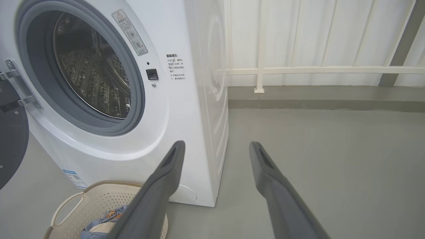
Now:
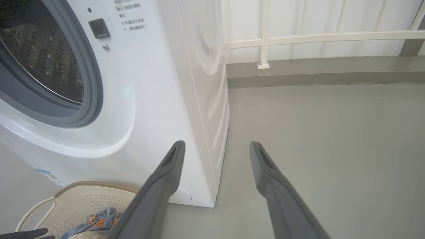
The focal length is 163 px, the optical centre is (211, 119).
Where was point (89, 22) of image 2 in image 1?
[146, 70]
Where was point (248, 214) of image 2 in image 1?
[242, 214]
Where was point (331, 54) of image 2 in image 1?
[318, 83]
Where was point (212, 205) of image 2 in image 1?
[213, 205]
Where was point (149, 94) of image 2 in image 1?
[179, 116]
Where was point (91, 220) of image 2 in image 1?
[110, 214]
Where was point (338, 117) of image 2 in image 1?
[320, 137]
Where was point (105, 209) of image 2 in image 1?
[122, 207]
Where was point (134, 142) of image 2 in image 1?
[160, 148]
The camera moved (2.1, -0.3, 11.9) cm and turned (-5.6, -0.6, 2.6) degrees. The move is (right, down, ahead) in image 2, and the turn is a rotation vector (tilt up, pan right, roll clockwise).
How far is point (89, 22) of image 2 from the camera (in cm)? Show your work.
In image 1: (146, 70)
Lens distortion: too large to triangulate
Depth by eye ≈ 19.2 cm
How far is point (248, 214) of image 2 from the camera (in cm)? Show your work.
In image 1: (242, 214)
Lens distortion: small
With the camera's turn undone = (242, 214) rotated by (5.6, 0.6, -2.6) degrees = (246, 192)
Shift in y = 192 - 214 = -22 px
Pixels from centre = 192 - 119 = 73 px
Depth = (focal length · move down - pixels from centre · move ahead) / shift = (163 · (-0.3) - 73 · 11.9) / (-22) = (-48.9 - 868.7) / (-22) = -917.6 / (-22) = 41.7 cm
